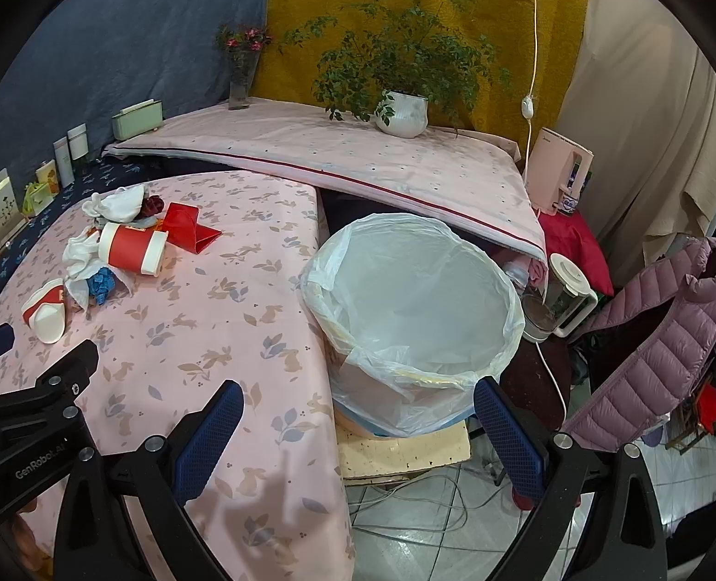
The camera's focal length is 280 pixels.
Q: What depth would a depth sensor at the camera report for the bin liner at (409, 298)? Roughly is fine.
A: 46cm
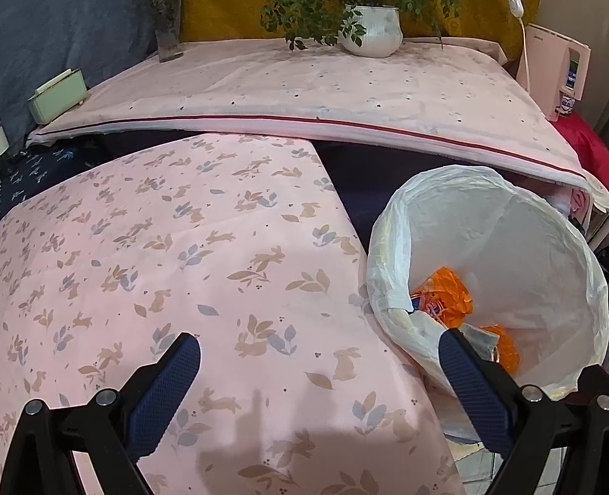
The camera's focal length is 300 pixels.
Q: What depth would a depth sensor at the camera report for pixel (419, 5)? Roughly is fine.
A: 44cm
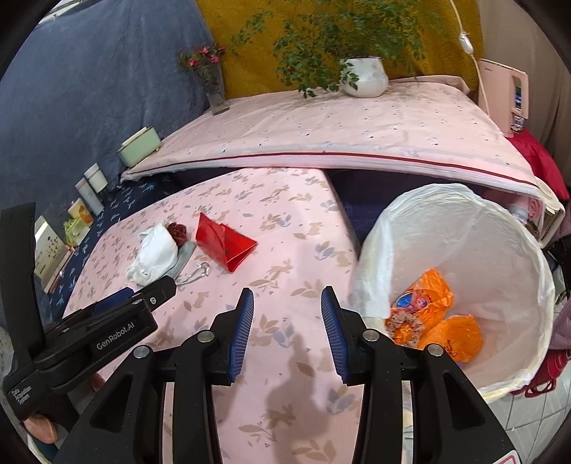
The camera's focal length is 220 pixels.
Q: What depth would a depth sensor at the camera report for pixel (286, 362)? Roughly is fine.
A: 17cm
